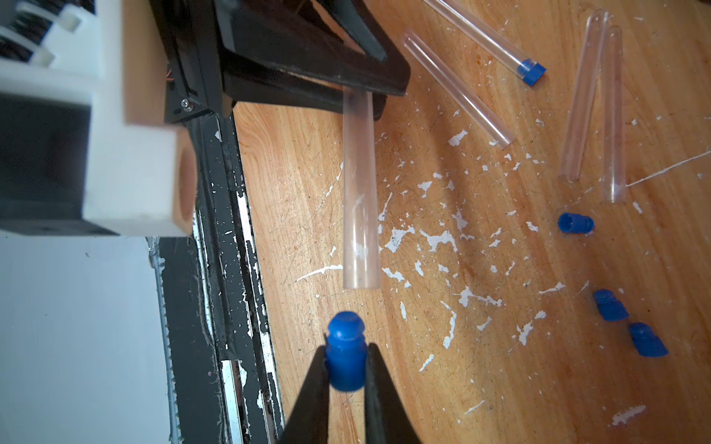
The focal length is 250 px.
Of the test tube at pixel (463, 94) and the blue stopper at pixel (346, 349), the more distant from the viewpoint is the test tube.
